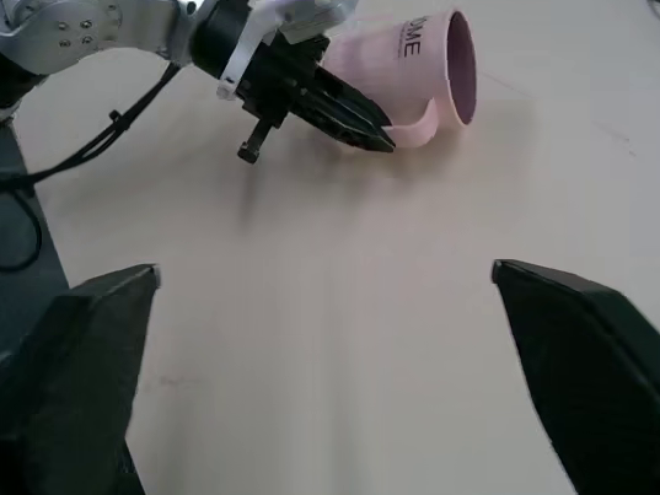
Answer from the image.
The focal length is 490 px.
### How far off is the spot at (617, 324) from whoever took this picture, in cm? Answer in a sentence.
From the lens, the spot at (617, 324) is about 7.1 cm away.

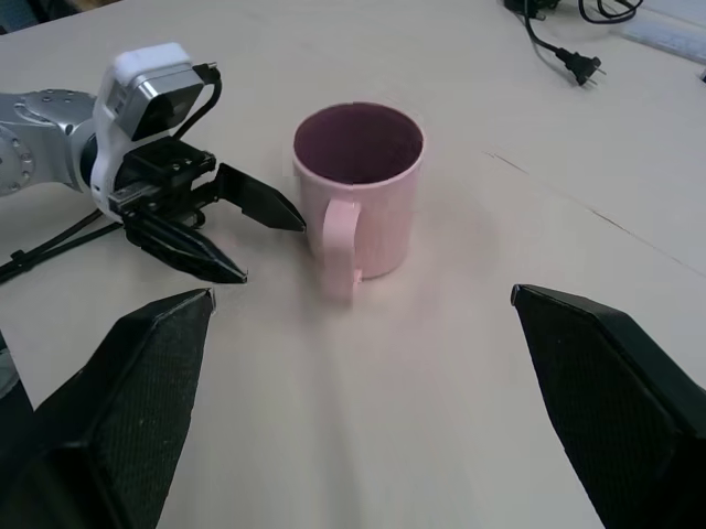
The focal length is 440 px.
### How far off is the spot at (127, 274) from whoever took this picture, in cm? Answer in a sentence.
From the lens, the spot at (127, 274) is about 32.5 cm away.

